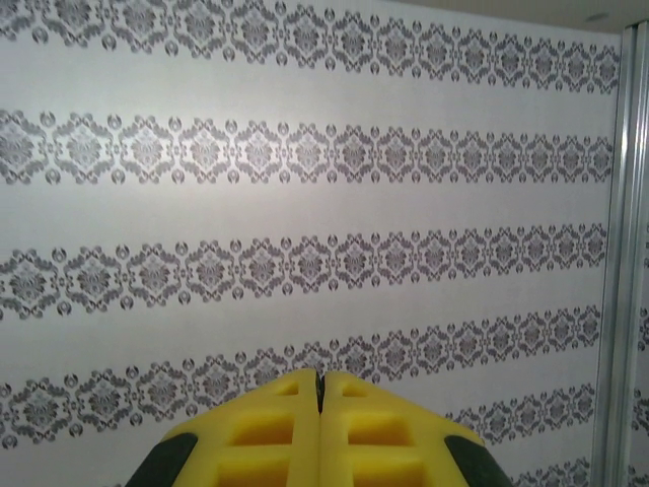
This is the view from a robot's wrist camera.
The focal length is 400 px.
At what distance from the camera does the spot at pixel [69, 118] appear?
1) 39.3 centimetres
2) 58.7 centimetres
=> 1) 39.3 centimetres
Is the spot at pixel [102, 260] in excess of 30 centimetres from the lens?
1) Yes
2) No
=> 1) Yes
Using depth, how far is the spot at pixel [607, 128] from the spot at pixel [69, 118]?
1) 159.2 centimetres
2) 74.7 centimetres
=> 2) 74.7 centimetres
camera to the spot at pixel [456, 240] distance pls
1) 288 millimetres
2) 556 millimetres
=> 2) 556 millimetres
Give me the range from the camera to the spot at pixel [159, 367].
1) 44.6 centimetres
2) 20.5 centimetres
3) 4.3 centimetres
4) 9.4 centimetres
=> 1) 44.6 centimetres
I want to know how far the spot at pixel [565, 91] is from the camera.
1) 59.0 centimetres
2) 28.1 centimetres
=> 1) 59.0 centimetres
